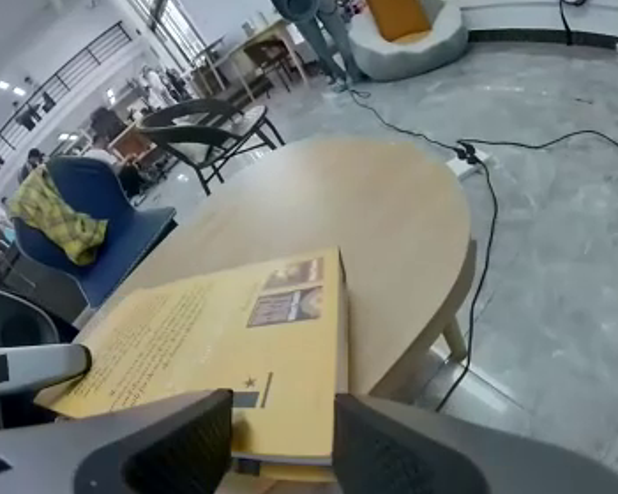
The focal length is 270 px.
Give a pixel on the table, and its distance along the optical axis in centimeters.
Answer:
(376,214), 26.6 centimeters

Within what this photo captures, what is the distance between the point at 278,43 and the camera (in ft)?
7.89

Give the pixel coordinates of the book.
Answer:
(218, 329)

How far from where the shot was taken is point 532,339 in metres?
0.45

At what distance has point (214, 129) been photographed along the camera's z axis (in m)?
0.87

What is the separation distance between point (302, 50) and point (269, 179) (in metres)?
2.85

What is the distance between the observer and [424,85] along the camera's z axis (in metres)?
1.38

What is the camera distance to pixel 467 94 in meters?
1.14

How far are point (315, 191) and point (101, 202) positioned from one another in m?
0.88

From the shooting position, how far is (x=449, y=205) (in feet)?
0.76

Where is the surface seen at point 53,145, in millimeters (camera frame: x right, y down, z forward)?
(-3777, -1609, 2923)

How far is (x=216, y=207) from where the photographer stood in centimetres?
46.2

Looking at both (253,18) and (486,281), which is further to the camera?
(253,18)

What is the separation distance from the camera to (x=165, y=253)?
452mm

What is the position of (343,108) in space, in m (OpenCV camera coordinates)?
(0.232, -0.910, 1.667)

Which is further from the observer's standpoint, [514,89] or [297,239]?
[514,89]

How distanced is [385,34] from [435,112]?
0.96 metres

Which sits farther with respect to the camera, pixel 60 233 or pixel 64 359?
pixel 60 233

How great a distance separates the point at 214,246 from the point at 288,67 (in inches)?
127.42
